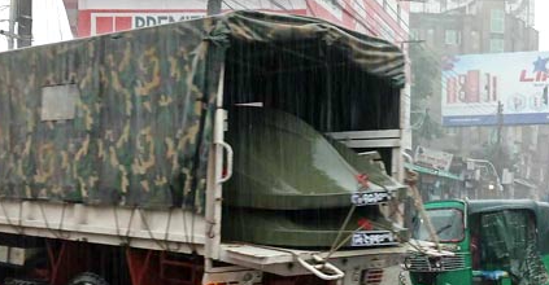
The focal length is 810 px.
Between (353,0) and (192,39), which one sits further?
(353,0)

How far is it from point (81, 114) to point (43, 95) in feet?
2.10

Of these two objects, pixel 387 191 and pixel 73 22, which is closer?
pixel 387 191

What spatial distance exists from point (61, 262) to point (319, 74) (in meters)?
2.94

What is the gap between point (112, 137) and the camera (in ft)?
22.1

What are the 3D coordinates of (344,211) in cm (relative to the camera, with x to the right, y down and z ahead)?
(55, 55, 637)

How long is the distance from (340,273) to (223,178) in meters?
1.07

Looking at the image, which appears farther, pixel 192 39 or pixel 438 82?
pixel 438 82

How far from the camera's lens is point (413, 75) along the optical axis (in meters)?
47.7

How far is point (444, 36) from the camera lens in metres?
71.6

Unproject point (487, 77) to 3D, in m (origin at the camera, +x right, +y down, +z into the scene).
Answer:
(12.60, -3.90, 47.34)

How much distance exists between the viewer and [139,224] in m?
6.42

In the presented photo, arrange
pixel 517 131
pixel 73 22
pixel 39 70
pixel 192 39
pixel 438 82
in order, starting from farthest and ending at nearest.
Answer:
pixel 517 131, pixel 438 82, pixel 73 22, pixel 39 70, pixel 192 39

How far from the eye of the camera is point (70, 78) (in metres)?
7.22

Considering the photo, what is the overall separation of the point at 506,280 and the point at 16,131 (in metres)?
6.53

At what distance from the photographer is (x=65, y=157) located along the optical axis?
7.15 meters

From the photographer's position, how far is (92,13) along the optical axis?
28.4 metres

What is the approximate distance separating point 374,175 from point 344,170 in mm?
332

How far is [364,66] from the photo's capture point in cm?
704

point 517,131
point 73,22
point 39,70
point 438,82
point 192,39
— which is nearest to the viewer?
point 192,39

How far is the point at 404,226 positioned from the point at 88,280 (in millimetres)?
2730

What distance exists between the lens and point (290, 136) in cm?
681

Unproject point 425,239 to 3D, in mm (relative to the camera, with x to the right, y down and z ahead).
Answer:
(2120, 1363, 11293)
